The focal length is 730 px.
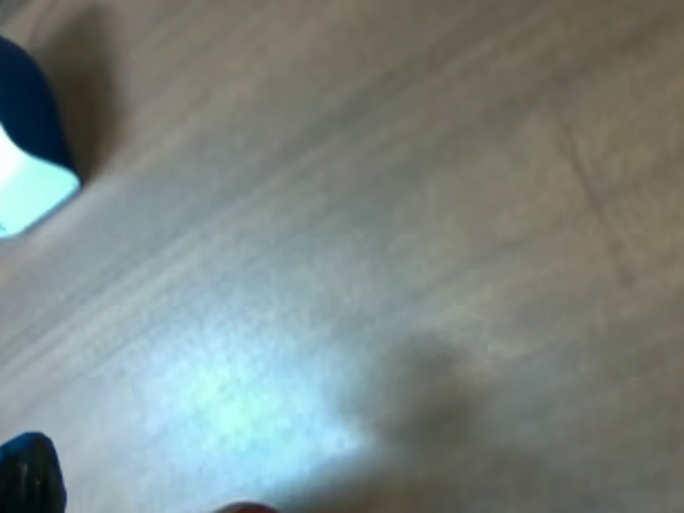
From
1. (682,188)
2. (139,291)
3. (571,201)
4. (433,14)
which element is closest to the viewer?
(682,188)

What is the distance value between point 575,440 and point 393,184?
0.15 meters

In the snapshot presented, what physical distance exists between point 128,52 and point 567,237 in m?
0.31

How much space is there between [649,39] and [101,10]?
359mm

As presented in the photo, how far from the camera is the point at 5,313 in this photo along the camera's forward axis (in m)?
0.52

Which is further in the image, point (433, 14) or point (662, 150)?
point (433, 14)

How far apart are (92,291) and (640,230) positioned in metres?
0.34

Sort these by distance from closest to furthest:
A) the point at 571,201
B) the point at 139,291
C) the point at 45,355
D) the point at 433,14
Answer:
1. the point at 571,201
2. the point at 433,14
3. the point at 139,291
4. the point at 45,355

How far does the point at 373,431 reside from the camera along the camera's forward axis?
0.36 m

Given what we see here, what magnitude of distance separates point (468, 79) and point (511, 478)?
18.8cm

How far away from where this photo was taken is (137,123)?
0.47 m

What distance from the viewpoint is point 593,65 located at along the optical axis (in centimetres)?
31.5

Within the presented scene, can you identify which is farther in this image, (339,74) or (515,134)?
(339,74)

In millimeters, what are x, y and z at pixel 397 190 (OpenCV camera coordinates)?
(29, -34, 365)

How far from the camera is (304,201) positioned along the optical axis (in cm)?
39.5

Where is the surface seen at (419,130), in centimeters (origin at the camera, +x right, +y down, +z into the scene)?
(4.0, -6.4, 36.0)

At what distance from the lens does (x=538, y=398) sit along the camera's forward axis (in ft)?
1.06

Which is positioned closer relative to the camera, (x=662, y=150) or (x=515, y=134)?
(x=662, y=150)

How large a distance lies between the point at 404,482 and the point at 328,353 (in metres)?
0.07

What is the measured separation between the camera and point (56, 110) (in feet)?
1.63

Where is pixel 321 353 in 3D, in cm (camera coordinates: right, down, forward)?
(-0.9, 5.0, 38.3)

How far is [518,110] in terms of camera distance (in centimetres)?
33.3

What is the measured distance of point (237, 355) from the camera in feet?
1.35
